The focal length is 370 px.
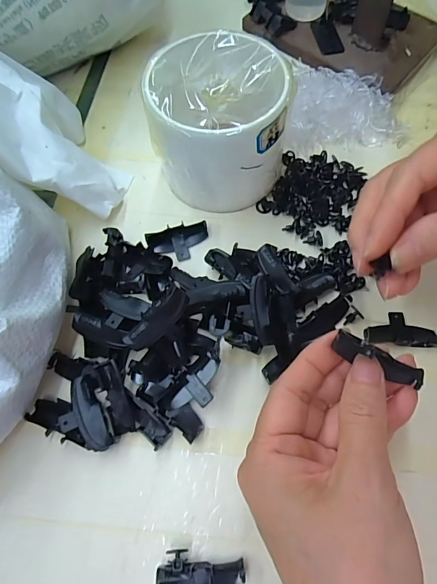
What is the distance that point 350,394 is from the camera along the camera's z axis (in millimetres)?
163

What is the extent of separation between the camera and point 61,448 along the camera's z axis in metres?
0.206

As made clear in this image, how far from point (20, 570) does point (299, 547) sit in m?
0.144

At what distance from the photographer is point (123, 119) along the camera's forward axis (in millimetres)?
302

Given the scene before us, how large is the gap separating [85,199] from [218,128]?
0.103 meters

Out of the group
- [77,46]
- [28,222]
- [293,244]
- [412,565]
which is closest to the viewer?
[412,565]

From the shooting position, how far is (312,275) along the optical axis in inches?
9.17

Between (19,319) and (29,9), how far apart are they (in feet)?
0.676

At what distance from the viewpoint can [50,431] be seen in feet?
0.680

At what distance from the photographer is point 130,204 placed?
0.886 feet

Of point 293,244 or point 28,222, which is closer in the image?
point 28,222

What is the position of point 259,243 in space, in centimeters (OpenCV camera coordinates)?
(2.8, -3.3, 25.3)

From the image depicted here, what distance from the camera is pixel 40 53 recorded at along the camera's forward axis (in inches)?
10.75

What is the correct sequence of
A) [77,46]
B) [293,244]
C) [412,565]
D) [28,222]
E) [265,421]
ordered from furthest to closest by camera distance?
1. [77,46]
2. [293,244]
3. [28,222]
4. [265,421]
5. [412,565]

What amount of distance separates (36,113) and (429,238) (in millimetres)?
241

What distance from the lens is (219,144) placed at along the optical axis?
0.672 ft

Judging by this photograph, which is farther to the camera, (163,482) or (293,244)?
(293,244)

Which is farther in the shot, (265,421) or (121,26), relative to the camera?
(121,26)

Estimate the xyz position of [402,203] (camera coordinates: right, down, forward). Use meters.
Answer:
(0.084, -0.040, 0.167)

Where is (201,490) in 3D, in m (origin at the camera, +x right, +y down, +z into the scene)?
(-0.009, 0.104, 0.196)

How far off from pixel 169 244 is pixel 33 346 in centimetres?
10.6

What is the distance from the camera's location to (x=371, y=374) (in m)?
0.169

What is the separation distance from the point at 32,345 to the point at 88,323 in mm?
34
